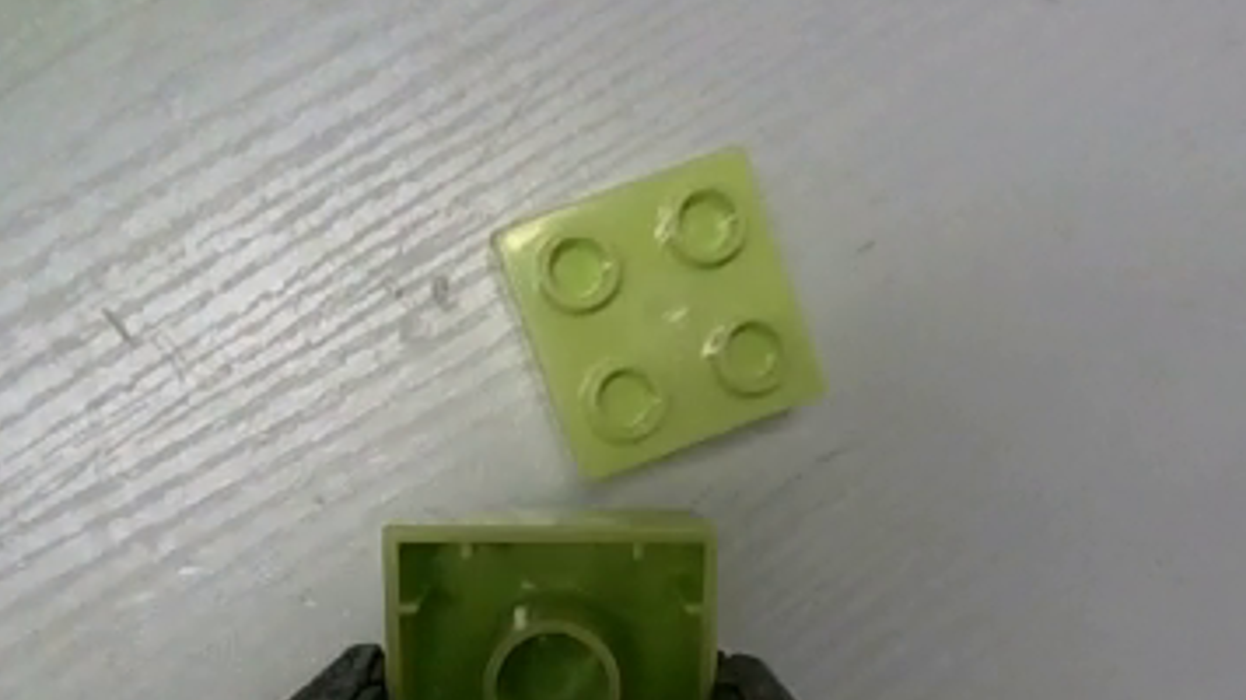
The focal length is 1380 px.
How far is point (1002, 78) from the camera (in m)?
0.183
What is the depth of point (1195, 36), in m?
0.185
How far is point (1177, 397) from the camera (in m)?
0.188
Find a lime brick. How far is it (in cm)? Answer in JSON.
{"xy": [551, 656], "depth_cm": 13.5}
